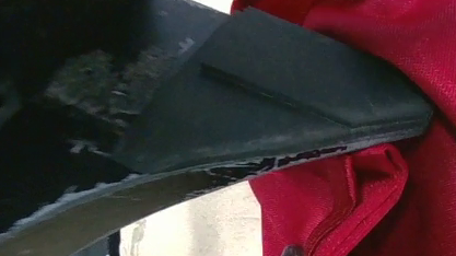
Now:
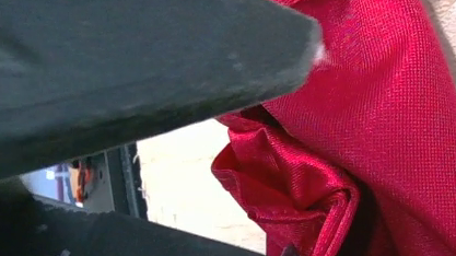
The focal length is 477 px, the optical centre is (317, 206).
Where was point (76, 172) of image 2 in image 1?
hidden
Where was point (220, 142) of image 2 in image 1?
hidden
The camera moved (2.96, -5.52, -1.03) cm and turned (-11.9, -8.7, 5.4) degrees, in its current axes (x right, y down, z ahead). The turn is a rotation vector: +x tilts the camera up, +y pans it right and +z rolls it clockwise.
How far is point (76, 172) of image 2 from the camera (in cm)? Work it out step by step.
Same point in image 1: hidden, so can't triangulate
Depth ≈ 35.9 cm
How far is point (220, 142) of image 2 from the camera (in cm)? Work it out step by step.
Same point in image 1: hidden, so can't triangulate
Depth ≈ 20.9 cm
